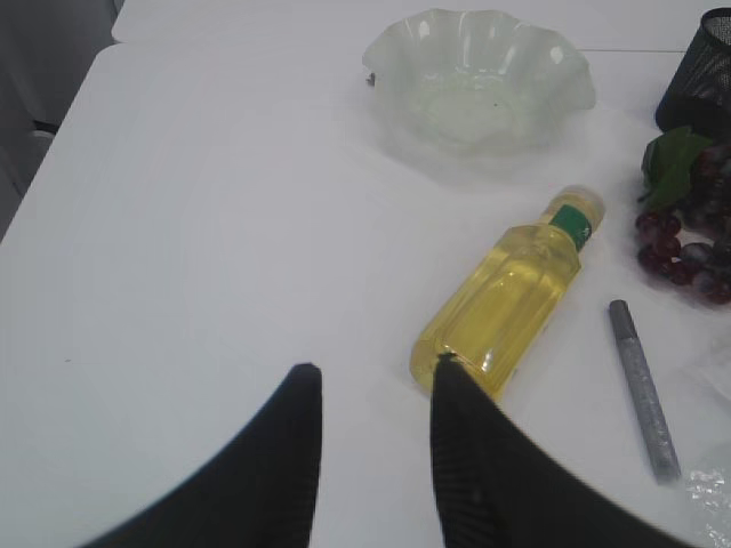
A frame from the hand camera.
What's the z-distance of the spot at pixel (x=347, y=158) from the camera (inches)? Depth: 20.9 in.
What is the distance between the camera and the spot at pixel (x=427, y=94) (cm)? Its depth is about 59.2 cm.
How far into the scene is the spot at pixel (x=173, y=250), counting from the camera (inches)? Depth: 17.7 in.
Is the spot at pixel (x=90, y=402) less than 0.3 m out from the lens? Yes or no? no
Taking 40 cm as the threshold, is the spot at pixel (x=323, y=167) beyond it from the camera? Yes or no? yes
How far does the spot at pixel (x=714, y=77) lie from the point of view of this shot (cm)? Looks like 50.6 cm.
